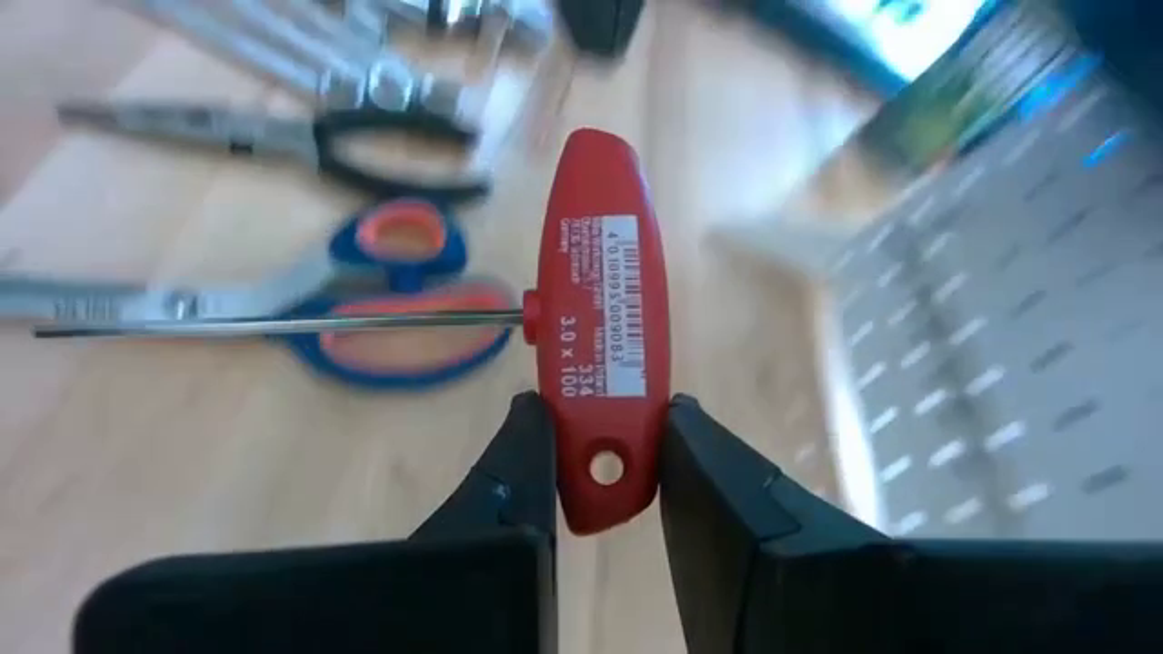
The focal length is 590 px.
the red tool handle width (real)	1.0 inches
the red tool handle estimated length	3.0 inches
distance from camera to the red tool handle	4.1 inches
